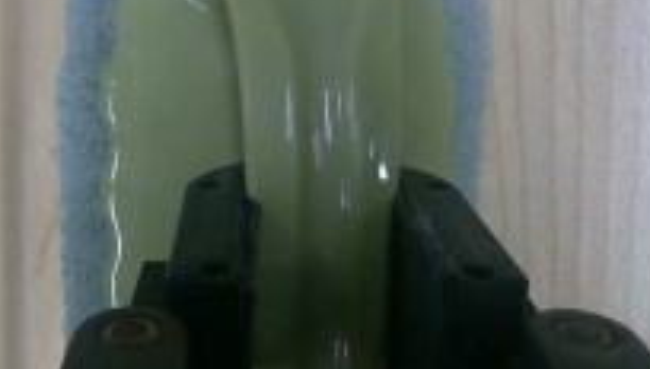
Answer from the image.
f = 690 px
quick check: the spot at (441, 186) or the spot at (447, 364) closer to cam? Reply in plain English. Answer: Checking the spot at (441, 186) against the spot at (447, 364), the one with less depth is the spot at (447, 364).
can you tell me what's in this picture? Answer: a black gripper is around a raised part of a yellow-green object with a fuzzy grey-blue border, over a pale surface with wood grain.
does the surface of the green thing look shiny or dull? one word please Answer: shiny
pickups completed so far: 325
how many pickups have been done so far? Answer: 325 pickups
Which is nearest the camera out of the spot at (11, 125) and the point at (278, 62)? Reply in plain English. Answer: Between the spot at (11, 125) and the point at (278, 62), the lens is nearest to the point at (278, 62).
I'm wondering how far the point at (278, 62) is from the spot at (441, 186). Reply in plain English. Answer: Taking depth into account, the spot at (441, 186) and the point at (278, 62) are 1.2 in apart.
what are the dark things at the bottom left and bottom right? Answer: the gripper's fingers
